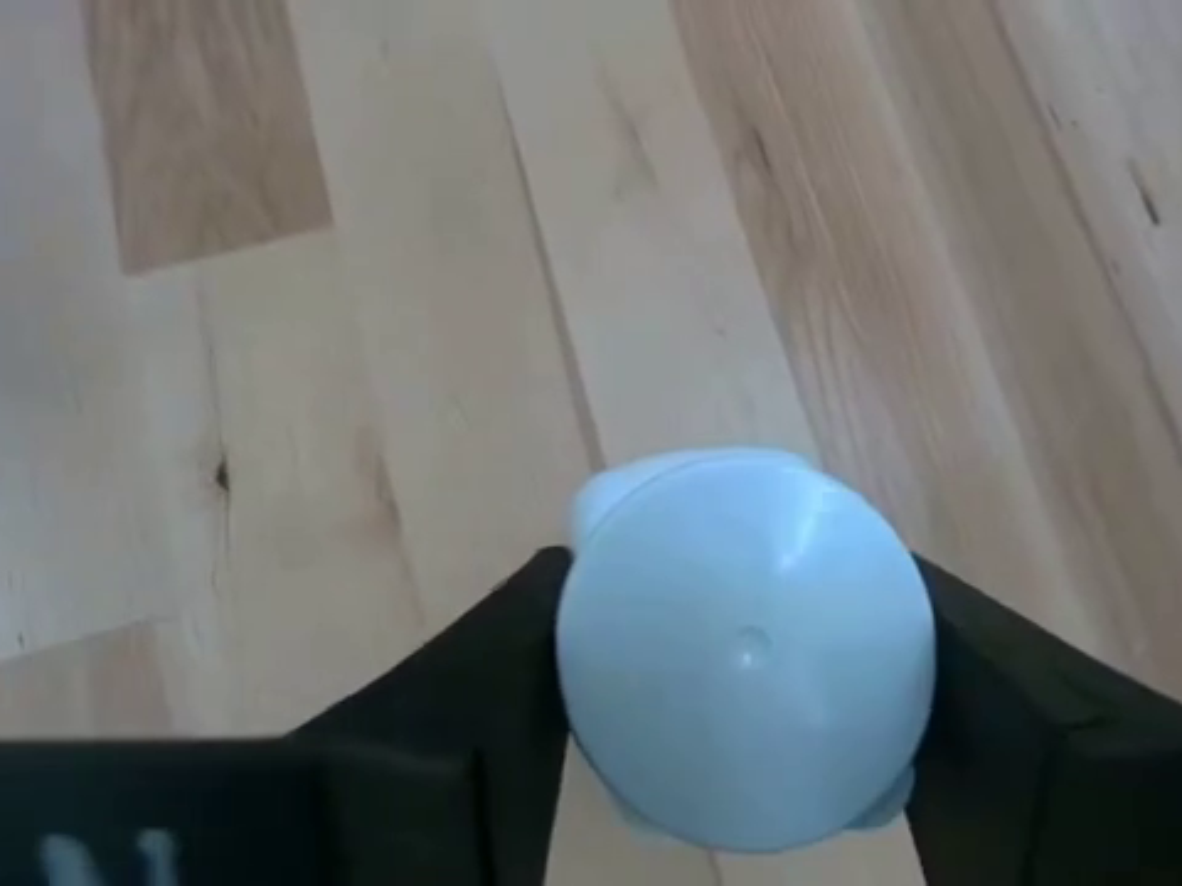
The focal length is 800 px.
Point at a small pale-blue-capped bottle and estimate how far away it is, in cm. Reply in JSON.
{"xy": [742, 638], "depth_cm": 7.9}
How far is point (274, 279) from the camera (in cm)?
17.2
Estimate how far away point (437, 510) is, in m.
0.16
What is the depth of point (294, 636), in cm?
15.7
